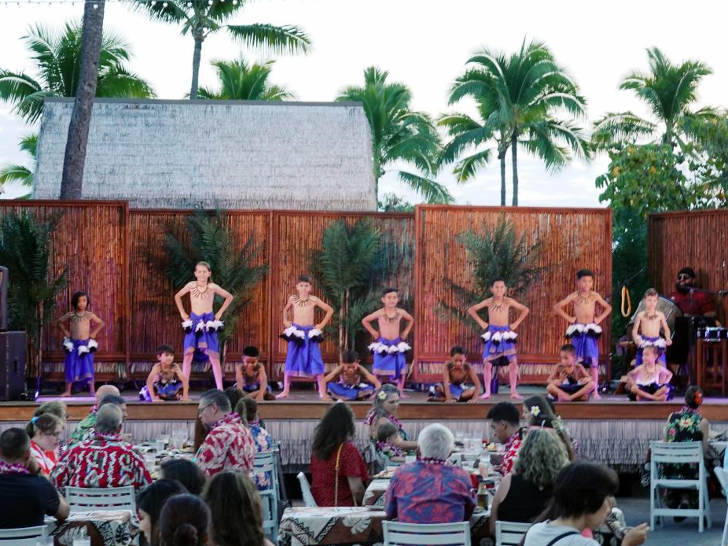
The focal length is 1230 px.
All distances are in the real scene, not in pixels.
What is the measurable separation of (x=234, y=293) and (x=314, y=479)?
6.79 meters

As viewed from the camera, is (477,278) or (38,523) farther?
(477,278)

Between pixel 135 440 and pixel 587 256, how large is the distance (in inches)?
220

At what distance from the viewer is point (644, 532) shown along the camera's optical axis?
4407 mm

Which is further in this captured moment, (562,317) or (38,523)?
(562,317)

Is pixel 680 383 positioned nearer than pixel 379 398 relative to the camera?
No

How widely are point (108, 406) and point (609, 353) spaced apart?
27.3ft

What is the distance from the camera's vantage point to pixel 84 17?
15896mm

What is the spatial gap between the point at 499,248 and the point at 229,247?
9.86 feet

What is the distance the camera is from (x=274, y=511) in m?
8.26

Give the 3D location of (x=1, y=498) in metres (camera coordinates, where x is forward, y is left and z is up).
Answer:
(5.53, 1.63, -1.01)

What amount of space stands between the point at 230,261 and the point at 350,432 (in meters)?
6.82

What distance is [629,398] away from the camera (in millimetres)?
12426

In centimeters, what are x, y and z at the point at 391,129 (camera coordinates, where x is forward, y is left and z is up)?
(3644, -80, 425)

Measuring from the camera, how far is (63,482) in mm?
6719

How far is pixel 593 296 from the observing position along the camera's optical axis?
13023mm

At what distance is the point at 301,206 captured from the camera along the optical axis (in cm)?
1573

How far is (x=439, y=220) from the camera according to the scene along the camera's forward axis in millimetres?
13916

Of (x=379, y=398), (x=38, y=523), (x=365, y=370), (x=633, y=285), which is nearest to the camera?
(x=38, y=523)

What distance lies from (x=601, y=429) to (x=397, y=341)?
240 cm

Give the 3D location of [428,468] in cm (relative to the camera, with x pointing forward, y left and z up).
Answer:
(589, -31, -93)

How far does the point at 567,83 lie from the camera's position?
31.5m

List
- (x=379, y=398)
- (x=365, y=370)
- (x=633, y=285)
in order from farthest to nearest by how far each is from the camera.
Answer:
(x=633, y=285) > (x=365, y=370) > (x=379, y=398)
